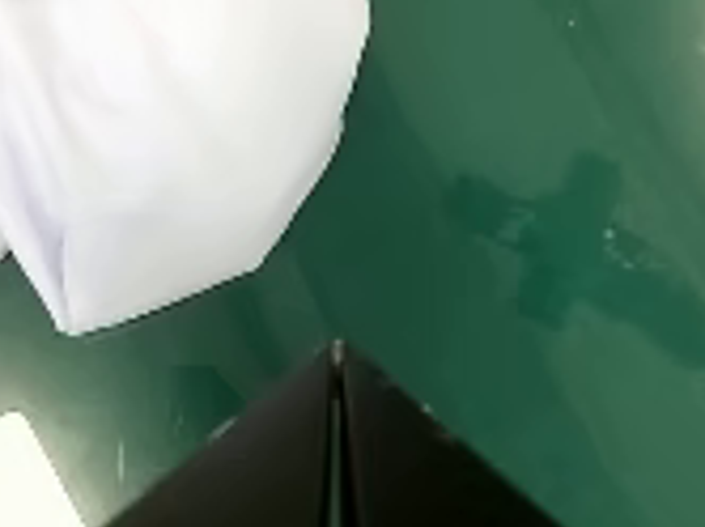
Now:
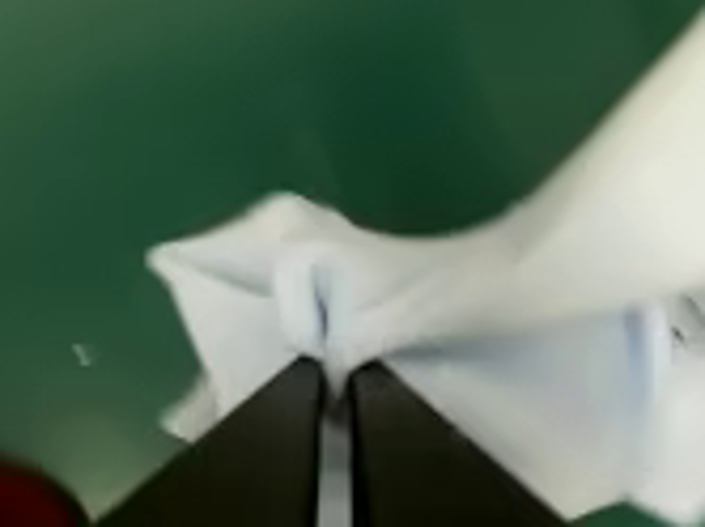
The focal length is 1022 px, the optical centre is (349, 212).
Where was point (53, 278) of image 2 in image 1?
out of view
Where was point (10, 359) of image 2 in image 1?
out of view
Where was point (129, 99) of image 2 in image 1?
out of view
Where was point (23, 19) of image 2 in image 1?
out of view
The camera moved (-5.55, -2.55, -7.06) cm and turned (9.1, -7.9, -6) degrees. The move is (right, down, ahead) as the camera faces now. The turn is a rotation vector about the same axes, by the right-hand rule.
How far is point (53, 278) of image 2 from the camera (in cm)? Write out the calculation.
In image 1: out of view, so can't triangulate
Depth by eye ≈ 51.6 cm
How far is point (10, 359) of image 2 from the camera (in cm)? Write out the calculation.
In image 1: out of view, so can't triangulate
Depth by eye ≈ 50.2 cm
